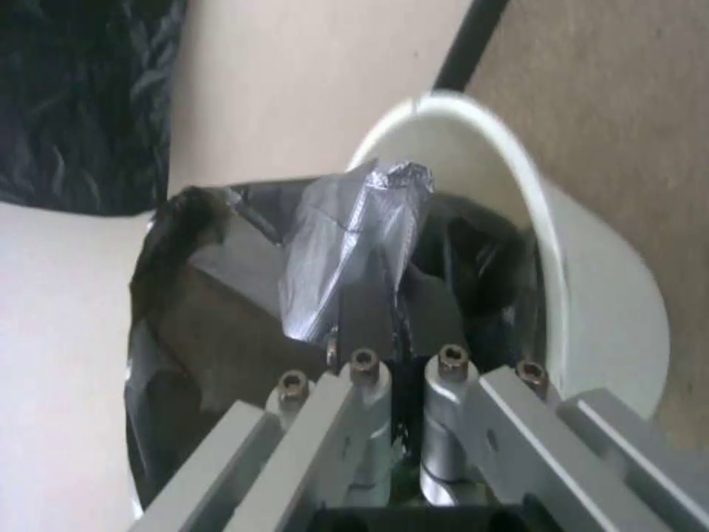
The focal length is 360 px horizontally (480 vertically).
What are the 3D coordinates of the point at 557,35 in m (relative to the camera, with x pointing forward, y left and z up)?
(0.457, -0.263, 0.224)

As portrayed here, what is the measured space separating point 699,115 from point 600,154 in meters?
0.08

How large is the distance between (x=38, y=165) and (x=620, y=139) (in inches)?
24.90

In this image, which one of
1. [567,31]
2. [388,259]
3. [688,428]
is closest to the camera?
[388,259]

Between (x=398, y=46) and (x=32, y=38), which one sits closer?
(x=32, y=38)

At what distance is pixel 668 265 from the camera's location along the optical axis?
1.135ft

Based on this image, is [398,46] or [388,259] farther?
[398,46]

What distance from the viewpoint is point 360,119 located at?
1.800ft

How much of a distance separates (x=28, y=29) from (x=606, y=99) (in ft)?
1.96

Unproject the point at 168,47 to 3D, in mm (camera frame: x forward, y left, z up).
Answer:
(388, 205, 179)

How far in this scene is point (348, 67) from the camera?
1.639 ft

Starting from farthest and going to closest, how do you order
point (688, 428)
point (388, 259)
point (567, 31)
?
point (567, 31), point (688, 428), point (388, 259)

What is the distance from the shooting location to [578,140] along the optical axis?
16.74 inches

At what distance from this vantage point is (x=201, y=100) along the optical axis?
0.45 meters

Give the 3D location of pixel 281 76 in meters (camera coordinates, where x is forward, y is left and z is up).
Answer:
(0.472, 0.097, 0.188)

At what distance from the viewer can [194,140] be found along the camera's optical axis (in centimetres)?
47.0

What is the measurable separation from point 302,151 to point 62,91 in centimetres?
28.4

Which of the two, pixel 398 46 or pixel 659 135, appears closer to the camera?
pixel 659 135

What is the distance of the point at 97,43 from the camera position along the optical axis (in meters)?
0.35

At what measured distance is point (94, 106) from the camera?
1.230 ft

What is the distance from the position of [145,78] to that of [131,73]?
0.01 metres

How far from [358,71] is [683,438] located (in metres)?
0.48

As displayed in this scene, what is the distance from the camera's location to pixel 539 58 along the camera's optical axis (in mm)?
475
